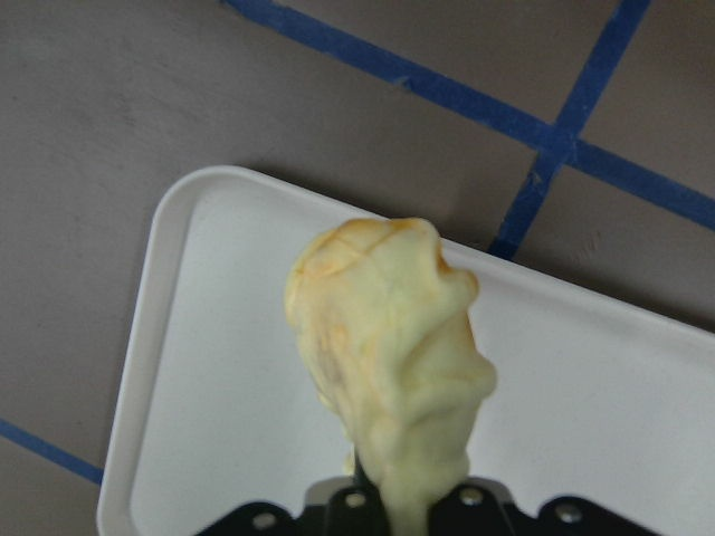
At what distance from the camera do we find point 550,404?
0.700ft

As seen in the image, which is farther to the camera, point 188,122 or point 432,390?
point 188,122

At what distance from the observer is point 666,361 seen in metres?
0.200

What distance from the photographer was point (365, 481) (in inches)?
4.71

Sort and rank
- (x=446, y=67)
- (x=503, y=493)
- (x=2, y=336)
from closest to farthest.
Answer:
1. (x=503, y=493)
2. (x=446, y=67)
3. (x=2, y=336)

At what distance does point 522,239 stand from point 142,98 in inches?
6.41

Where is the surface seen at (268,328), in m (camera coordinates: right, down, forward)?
(-0.042, 0.028, 0.227)

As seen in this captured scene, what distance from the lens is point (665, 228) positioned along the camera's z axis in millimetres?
190

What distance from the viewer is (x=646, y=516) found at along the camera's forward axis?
0.219 metres

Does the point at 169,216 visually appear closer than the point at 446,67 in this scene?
No

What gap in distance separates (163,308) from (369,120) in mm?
123

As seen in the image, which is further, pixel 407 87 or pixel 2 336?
pixel 2 336

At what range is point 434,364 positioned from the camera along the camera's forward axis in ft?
0.418

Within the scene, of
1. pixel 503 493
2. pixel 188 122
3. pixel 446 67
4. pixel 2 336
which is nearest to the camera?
pixel 503 493

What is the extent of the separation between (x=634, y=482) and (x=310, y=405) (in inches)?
5.58

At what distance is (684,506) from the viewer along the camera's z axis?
0.214 metres

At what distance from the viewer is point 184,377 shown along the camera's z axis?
0.240m

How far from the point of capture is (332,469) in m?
0.240

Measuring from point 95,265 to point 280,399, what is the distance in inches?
4.11

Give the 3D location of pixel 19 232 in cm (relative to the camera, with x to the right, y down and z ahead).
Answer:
(-15.9, -1.5, 23.8)

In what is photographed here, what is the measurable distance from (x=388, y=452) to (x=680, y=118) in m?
0.153

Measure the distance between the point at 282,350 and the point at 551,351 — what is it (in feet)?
0.372

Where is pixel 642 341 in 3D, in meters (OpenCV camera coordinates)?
(0.108, 0.030, 0.199)
